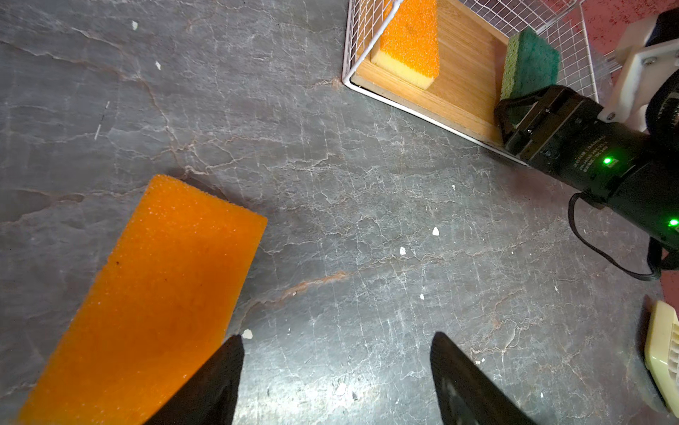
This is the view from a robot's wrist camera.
Ignoring horizontal offset, is the green sponge seen at (531, 62) down or up from the orange rectangular sponge seen at (147, 329) in the frame?
up
Is the orange rectangular sponge seen at (147, 329) to the right of the green sponge seen at (531, 62) or to the left of it, in the image?
left
Along the camera's depth axis, is the orange rectangular sponge seen at (147, 329) closer or farther than the green sponge seen at (531, 62)?
closer
